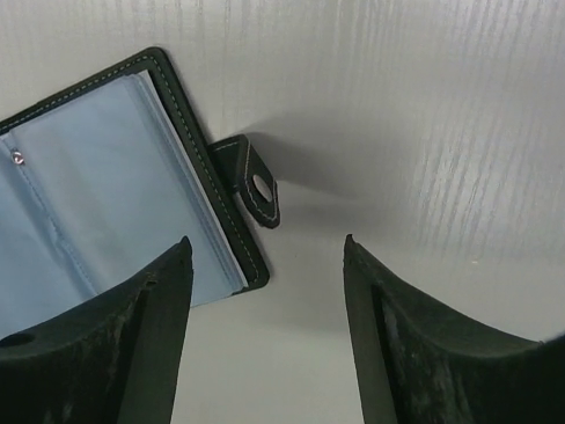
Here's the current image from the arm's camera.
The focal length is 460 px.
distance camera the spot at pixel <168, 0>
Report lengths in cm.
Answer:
The camera depth at the spot at pixel <168, 0> is 15.8 cm.
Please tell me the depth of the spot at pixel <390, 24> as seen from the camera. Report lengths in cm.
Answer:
The distance between the lens and the spot at pixel <390, 24> is 14.9 cm.
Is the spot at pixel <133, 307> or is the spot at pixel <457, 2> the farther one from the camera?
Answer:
Of the pair the spot at pixel <133, 307> and the spot at pixel <457, 2>, the one farther out is the spot at pixel <457, 2>.
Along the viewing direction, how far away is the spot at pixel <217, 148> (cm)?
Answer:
The depth of the spot at pixel <217, 148> is 17.5 cm.
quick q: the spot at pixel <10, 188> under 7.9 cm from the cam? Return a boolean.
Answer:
False
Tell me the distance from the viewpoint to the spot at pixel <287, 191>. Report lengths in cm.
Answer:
Looking through the camera, the spot at pixel <287, 191> is about 17.9 cm away.
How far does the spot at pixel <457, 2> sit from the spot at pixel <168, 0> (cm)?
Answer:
Taking depth into account, the spot at pixel <168, 0> and the spot at pixel <457, 2> are 9.9 cm apart.
